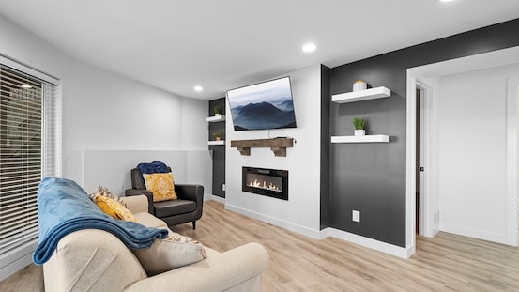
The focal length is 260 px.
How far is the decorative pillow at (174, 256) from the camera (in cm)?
130.5
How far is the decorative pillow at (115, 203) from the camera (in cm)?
198.6
